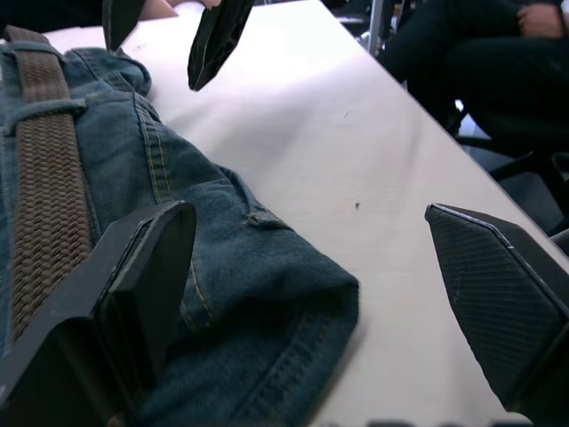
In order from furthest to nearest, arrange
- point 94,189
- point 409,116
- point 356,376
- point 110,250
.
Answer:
point 409,116 > point 94,189 > point 356,376 > point 110,250

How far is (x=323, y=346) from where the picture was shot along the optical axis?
0.434 ft

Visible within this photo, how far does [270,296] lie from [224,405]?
0.041 metres

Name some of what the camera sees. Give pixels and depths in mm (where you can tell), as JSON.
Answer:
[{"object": "person", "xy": [498, 53]}, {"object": "belt", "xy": [44, 204], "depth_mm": 179}]

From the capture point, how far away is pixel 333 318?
5.45 inches

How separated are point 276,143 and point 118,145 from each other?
111 millimetres

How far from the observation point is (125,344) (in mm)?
63

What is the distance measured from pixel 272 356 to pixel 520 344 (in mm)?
89

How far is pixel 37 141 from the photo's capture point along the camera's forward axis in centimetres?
22.3

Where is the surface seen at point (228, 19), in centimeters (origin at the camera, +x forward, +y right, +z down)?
(24.5, -3.8, -13.6)

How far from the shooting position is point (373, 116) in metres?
0.295

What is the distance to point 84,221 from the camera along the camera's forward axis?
0.173 metres

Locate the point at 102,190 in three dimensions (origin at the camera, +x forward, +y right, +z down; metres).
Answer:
(0.199, -0.103, -0.012)

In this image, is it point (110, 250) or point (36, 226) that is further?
point (36, 226)

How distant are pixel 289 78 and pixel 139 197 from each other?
0.748 ft

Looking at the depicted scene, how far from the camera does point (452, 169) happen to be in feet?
0.764

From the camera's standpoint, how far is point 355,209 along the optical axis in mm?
209

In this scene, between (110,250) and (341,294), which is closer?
(110,250)
